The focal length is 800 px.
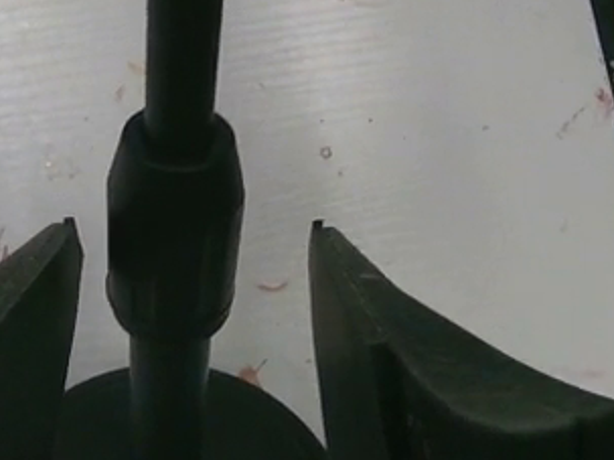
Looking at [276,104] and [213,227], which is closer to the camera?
[213,227]

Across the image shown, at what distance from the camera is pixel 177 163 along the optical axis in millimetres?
122

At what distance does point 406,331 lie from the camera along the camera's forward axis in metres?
0.10

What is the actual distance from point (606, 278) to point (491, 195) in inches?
2.09

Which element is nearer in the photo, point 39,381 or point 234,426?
point 39,381

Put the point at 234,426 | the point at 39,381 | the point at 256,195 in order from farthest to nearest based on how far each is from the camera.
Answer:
the point at 256,195 → the point at 234,426 → the point at 39,381

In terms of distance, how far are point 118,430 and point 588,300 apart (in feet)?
0.58

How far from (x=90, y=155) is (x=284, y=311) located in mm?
87

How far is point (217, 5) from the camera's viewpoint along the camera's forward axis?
10.9 cm

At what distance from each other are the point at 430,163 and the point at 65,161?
0.13 m

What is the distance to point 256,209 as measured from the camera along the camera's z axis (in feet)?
0.93

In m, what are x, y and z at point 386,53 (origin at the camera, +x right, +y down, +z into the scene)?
(0.030, -0.067, 0.298)

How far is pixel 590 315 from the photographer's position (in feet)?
1.00

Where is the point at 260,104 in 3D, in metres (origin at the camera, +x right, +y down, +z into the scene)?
(-0.017, -0.046, 0.286)

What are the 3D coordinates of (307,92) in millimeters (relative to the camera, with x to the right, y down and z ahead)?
(0, -51, 290)

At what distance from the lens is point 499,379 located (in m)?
0.08

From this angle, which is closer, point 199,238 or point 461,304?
point 199,238

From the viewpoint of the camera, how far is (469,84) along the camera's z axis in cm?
30.4

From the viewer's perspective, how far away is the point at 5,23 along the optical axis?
26.9cm

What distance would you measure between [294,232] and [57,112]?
9.4 cm

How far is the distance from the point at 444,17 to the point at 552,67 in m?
0.05

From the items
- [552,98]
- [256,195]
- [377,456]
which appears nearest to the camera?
[377,456]

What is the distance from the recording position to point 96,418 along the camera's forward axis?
0.25m
